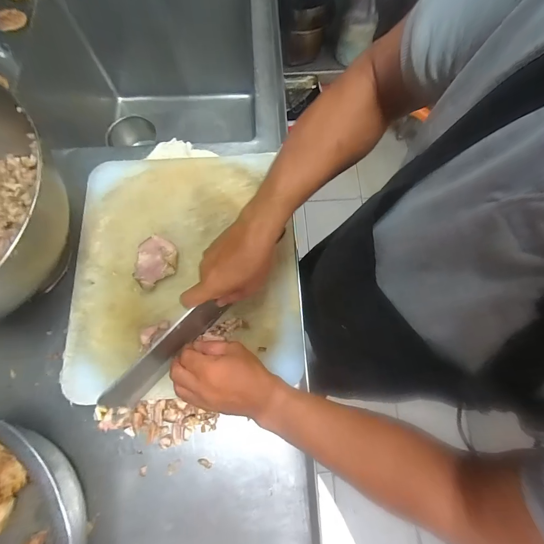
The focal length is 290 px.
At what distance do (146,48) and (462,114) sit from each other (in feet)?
3.726

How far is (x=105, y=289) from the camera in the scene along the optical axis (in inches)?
17.51

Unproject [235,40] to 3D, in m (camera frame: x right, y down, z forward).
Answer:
(-0.128, -0.808, 1.004)

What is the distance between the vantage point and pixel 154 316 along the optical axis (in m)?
0.439

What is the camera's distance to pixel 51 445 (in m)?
0.396

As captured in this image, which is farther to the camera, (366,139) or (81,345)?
(81,345)

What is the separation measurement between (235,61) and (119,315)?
3.688ft

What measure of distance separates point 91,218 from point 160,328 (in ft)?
0.738

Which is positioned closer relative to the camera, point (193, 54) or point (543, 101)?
point (543, 101)

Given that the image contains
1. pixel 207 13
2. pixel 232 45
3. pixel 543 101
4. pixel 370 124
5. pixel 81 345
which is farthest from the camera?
pixel 232 45

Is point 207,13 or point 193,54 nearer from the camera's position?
point 207,13

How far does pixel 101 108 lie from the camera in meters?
1.054

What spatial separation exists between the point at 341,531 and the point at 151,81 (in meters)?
1.684

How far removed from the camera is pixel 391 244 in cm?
27.0

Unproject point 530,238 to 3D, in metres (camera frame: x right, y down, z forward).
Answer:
(0.154, -0.020, 0.172)

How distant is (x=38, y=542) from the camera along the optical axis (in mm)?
383

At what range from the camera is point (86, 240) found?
1.537 feet

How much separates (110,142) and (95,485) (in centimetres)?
97.1

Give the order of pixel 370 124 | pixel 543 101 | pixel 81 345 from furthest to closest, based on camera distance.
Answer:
pixel 81 345, pixel 370 124, pixel 543 101

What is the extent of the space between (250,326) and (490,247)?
0.311 metres

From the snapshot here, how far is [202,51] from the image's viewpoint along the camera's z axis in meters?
1.018

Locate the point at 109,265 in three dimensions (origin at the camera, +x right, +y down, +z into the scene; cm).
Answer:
(-25.6, -1.0, 45.4)

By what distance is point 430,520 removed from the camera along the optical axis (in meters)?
0.258
